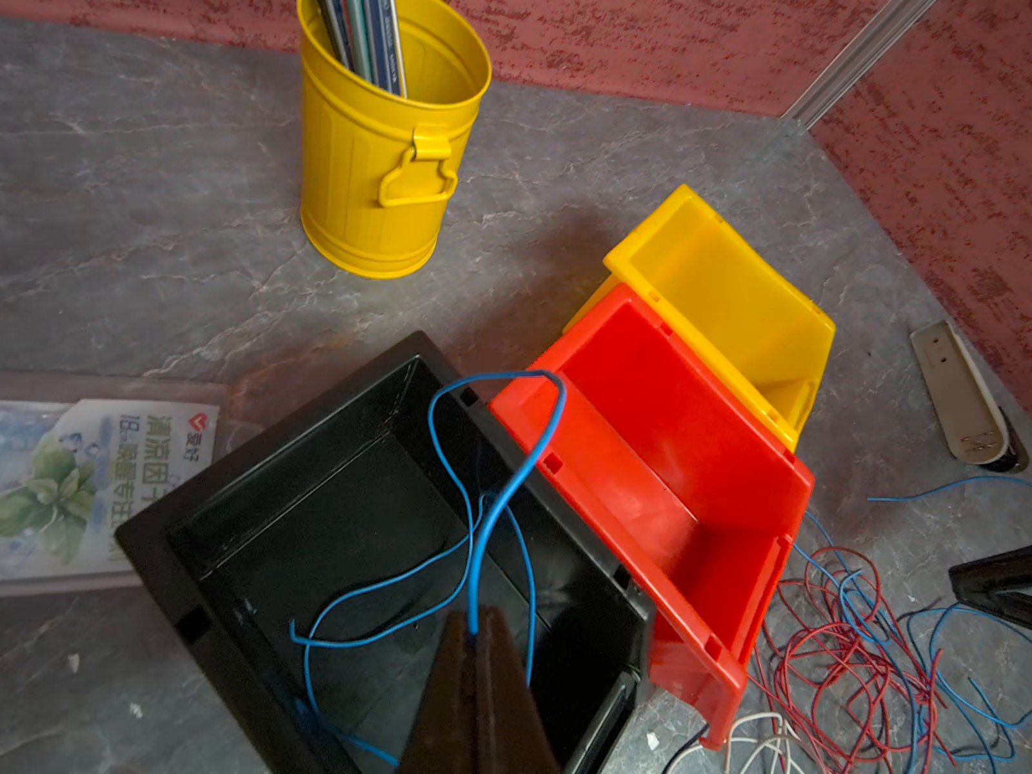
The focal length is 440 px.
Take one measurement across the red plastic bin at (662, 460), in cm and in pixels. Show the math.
Actual size ~ 17.8 cm
Edge pixels: (549, 349), (763, 616)
Size in the image = sqrt((763 - 549)**2 + (616 - 349)**2) = 342 px
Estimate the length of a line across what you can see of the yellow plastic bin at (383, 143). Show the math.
Actual size ~ 8.5 cm
Edge pixels: (303, 139), (467, 139)
Size in the image = 467 - 303 = 164 px
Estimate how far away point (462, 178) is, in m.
0.354
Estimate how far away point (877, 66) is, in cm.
61.2
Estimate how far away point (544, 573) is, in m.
0.196
